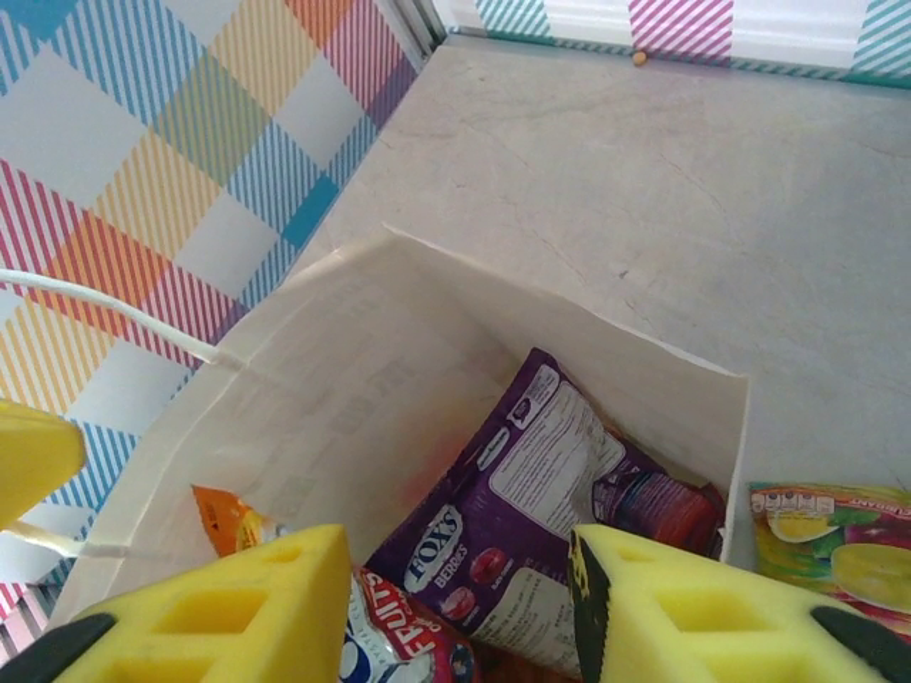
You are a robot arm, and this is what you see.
Question: If the purple foil packet at pixel [478, 554] were stacked directly on top of the orange packet at pixel [235, 527], which way would the purple foil packet at pixel [478, 554] have to shift sideways in the image: right or left?
Answer: left

Question: For an observer opposite the camera and looking at it, does the orange packet at pixel [235, 527] appear to the right of the purple foil packet at pixel [478, 554]?
Answer: yes

